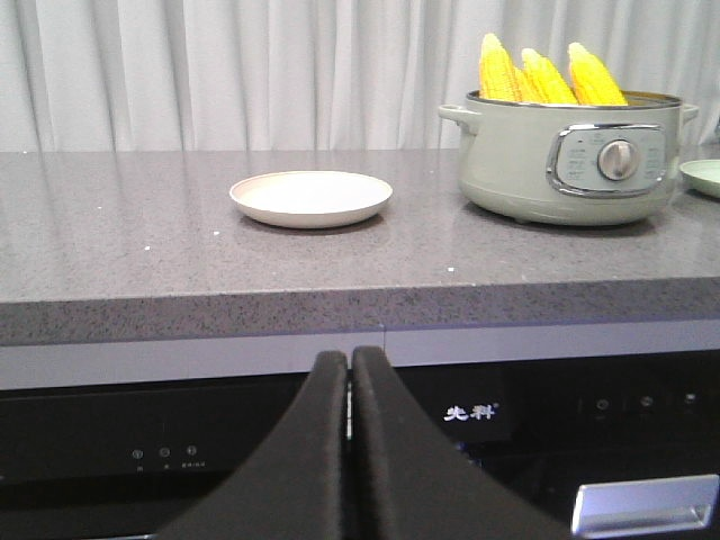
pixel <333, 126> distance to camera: 1064 millimeters
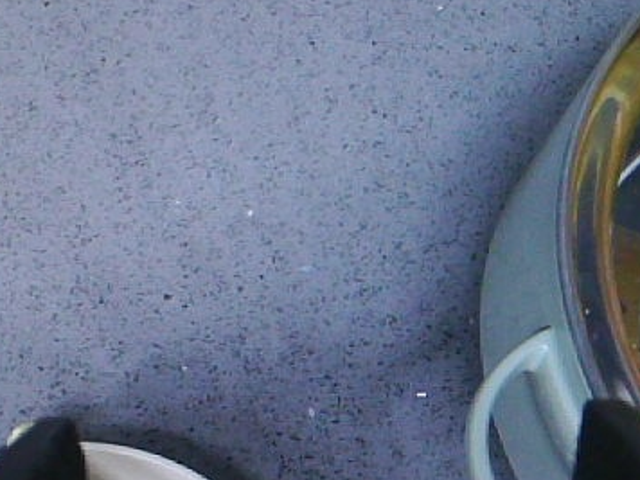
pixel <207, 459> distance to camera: 365 millimeters
